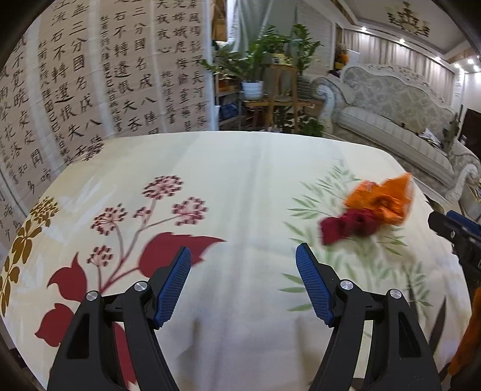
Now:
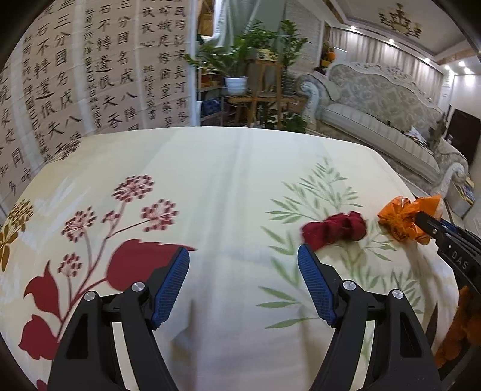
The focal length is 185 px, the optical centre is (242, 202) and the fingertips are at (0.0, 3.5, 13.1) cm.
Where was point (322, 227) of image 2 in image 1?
[338, 222]
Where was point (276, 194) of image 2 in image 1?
[295, 193]
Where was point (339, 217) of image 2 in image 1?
[353, 213]
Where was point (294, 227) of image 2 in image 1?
[313, 223]
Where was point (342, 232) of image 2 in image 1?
[356, 227]
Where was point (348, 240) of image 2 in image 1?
[361, 234]
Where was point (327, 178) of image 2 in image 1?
[343, 179]
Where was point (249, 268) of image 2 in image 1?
[273, 257]
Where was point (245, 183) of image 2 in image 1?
[268, 183]
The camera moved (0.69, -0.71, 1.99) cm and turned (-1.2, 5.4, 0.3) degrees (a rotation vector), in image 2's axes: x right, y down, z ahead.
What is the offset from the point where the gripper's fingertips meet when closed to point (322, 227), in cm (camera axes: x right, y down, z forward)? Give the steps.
In image 1: (338, 222)
Lens distortion: large, but it mostly cancels out here
Corrected for the turn = (338, 222) rotated by (1.2, -5.4, -0.3) degrees = (317, 217)
Disparity in y = 217 - 227 = -10 px
Pixels from centre = 217 - 202 = 15 px
Depth = (focal length * move down - pixels from centre * move ahead) / disparity = (185 * (-0.71) - 15 * 1.99) / (-10) = (-131.35 - 29.85) / (-10) = -161.2 / (-10) = 16.1 cm
Right of the camera ≈ 7.5 cm
Down from the camera ≈ 2.4 cm
From the fingertips = (right, down, depth) - fingertips = (7.5, 2.4, 16.1) - (0.0, 3.5, 13.1) = (7.5, -1.1, 3.0) cm
Between the fingers? no
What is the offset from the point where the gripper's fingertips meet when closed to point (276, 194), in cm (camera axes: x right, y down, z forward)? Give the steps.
In image 1: (295, 193)
Lens distortion: small
Corrected for the turn = (295, 193) rotated by (1.2, -5.4, -0.3) degrees = (277, 189)
Disparity in y = 189 - 194 = -5 px, too small to triangulate
Depth by eye ≈ 21.1 cm
Right of the camera = (x - centre x) * depth / focal length = (276 - 242) * 21.1 / 185 = 3.9 cm
Down from the camera = (y - centre y) * depth / focal length = (194 - 202) * 21.1 / 185 = -0.9 cm
From the fingertips = (right, down, depth) - fingertips = (3.9, -0.9, 21.1) - (0.0, 3.5, 13.1) = (3.9, -4.4, 8.0) cm
Between the fingers? no
